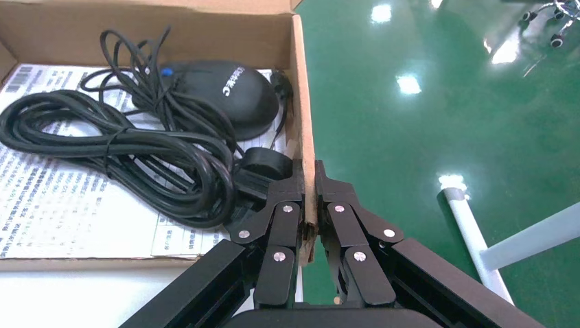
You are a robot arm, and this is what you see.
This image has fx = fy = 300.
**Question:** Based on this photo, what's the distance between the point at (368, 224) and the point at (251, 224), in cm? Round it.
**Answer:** 4 centimeters

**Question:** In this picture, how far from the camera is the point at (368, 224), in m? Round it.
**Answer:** 0.10 meters

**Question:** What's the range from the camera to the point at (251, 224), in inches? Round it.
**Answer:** 4 inches

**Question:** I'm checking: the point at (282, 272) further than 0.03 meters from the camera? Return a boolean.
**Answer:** true

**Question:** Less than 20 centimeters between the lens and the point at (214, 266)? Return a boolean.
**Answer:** true

